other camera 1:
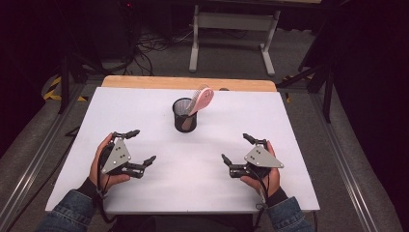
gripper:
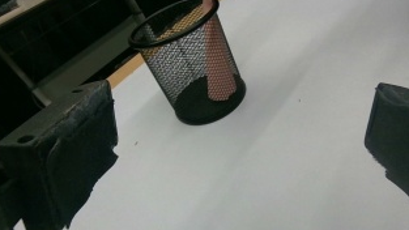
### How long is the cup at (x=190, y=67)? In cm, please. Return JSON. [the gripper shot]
{"value_cm": 12.7}

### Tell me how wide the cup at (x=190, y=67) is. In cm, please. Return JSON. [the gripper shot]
{"value_cm": 7.5}

